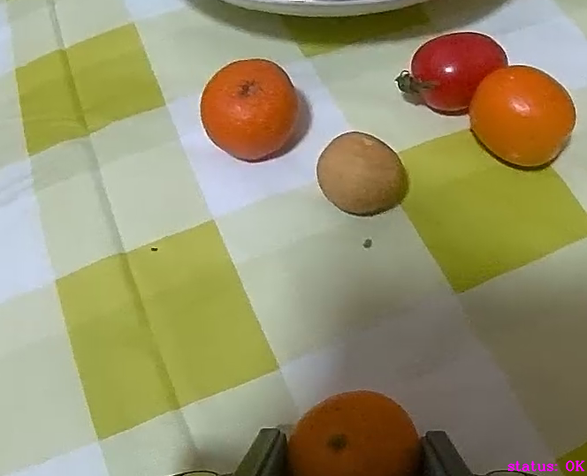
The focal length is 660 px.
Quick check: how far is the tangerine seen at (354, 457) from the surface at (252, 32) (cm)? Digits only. 18.7
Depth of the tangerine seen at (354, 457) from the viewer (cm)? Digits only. 13.5
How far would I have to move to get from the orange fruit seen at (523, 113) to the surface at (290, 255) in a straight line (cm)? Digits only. 8.7
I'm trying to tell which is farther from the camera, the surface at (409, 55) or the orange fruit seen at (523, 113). surface at (409, 55)
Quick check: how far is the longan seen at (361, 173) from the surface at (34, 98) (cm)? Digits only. 14.3
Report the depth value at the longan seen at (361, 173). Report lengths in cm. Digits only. 20.0
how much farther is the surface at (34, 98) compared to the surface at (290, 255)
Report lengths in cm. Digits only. 4.8
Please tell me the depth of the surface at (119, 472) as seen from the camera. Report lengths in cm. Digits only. 17.0
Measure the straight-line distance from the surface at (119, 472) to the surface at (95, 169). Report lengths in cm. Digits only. 10.9
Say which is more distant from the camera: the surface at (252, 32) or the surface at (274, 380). surface at (252, 32)
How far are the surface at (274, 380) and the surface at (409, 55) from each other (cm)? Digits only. 14.0
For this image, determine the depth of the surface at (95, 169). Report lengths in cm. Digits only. 23.0
